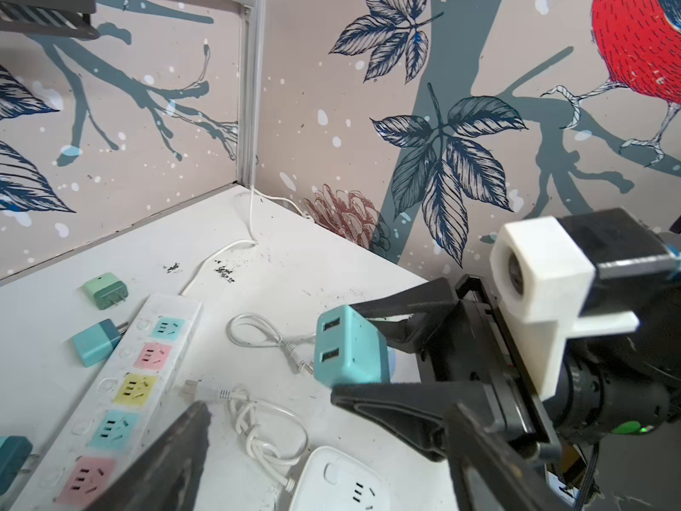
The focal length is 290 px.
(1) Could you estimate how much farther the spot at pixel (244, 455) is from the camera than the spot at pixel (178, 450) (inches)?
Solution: Close to 10.3 inches.
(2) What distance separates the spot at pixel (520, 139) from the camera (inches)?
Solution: Depth: 20.8 inches.
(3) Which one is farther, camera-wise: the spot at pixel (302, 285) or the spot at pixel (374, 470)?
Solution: The spot at pixel (302, 285) is deeper.
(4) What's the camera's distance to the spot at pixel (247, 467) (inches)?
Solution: Looks like 12.8 inches.
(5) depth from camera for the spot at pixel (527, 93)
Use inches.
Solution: The spot at pixel (527, 93) sits about 19.4 inches away.
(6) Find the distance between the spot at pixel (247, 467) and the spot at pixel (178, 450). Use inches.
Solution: 12.4 inches or so.
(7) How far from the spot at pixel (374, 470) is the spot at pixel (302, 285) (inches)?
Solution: I'd say 12.0 inches.
